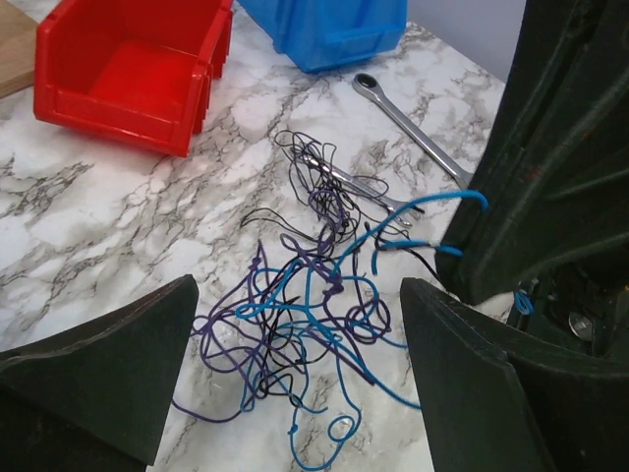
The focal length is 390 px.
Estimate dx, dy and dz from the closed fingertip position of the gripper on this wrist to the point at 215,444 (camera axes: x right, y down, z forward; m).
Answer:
(-0.059, 0.113, 0.097)

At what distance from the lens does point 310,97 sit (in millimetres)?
452

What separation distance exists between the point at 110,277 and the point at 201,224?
81 mm

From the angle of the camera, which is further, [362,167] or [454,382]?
[362,167]

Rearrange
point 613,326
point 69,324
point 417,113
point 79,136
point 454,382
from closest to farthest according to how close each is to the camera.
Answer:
1. point 454,382
2. point 69,324
3. point 79,136
4. point 613,326
5. point 417,113

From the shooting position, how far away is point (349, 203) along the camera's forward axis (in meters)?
0.39

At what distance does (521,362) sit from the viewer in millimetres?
70

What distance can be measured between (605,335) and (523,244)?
1.201 ft

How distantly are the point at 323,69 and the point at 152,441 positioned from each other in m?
0.46

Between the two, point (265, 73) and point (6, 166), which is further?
point (265, 73)

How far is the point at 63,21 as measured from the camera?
29.5cm

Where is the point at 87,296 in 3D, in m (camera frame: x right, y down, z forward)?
(-0.162, 0.039, 0.269)

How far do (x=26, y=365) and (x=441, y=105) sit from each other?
55.2cm

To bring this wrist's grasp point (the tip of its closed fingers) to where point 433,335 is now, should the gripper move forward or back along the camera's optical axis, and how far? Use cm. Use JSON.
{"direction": "back", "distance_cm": 3.5}

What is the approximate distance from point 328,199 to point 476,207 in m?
0.27

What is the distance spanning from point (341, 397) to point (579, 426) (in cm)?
24.7

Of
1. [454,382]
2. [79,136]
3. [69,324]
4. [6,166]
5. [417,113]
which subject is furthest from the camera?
[417,113]

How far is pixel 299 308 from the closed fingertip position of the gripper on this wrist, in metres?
0.16

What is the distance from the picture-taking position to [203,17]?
1.275ft

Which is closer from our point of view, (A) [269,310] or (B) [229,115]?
(A) [269,310]

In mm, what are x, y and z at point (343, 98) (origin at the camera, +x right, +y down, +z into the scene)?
(32, -174, 470)

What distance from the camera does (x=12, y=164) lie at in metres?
0.30

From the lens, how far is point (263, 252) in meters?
0.33

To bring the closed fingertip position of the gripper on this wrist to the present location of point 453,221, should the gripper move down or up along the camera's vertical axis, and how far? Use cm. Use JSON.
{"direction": "up", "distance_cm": 2.5}

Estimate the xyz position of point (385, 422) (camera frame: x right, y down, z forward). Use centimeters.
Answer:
(5.1, 13.5, 28.5)

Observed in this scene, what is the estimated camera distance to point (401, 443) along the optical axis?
0.920 feet

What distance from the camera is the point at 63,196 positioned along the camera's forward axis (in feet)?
0.99
